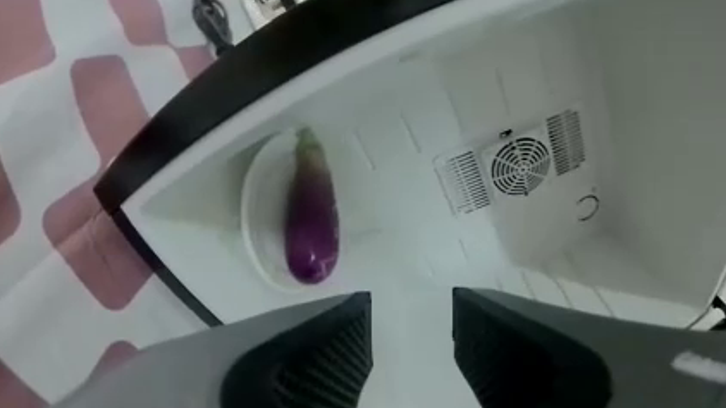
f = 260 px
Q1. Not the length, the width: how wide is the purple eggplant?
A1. around 4.6 centimeters

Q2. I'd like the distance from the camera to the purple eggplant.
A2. around 22.9 centimeters

